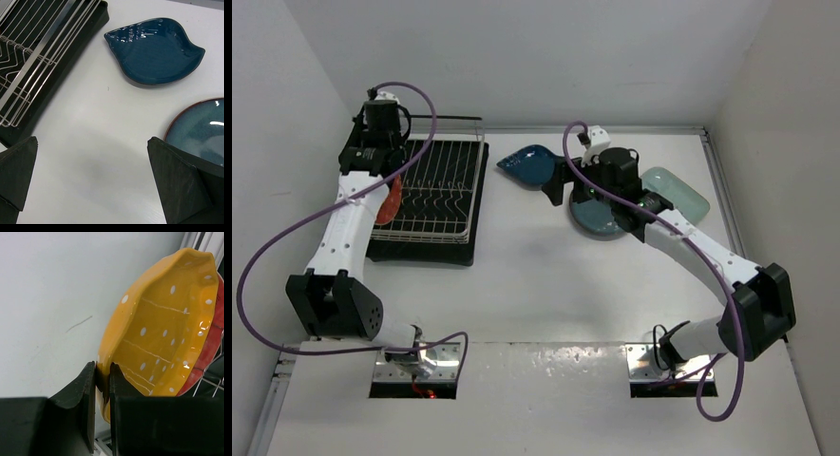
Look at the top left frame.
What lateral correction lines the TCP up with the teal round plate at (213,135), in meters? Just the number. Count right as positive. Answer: 0.212
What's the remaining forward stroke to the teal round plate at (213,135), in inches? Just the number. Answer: 3.9
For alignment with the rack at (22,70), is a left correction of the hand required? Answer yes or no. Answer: Yes
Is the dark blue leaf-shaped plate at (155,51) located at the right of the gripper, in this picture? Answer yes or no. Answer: Yes
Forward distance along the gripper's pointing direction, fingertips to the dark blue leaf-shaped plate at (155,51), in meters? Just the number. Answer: 0.276
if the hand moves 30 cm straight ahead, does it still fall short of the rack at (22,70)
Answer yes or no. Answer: No
